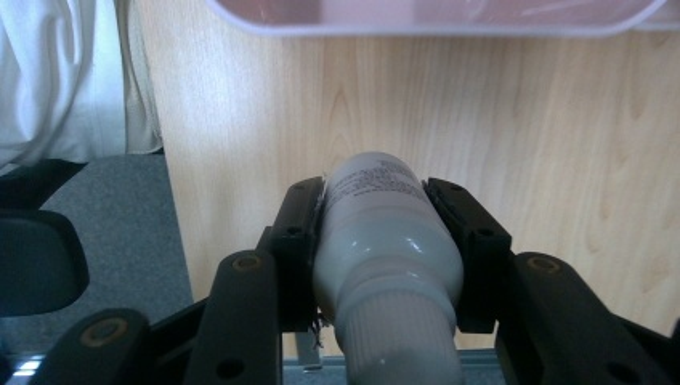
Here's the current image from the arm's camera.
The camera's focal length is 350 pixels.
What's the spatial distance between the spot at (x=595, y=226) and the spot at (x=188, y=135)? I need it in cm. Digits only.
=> 33.7
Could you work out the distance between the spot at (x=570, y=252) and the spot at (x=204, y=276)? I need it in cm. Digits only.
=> 31.7
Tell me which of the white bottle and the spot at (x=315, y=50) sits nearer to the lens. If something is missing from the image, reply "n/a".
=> white bottle
